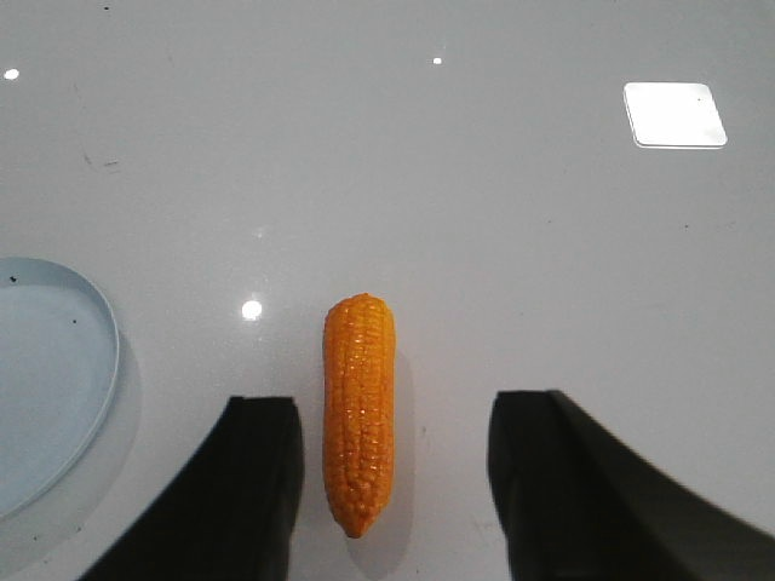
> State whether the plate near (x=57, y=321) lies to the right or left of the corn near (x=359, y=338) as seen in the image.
left
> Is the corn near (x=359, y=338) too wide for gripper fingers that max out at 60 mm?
nope
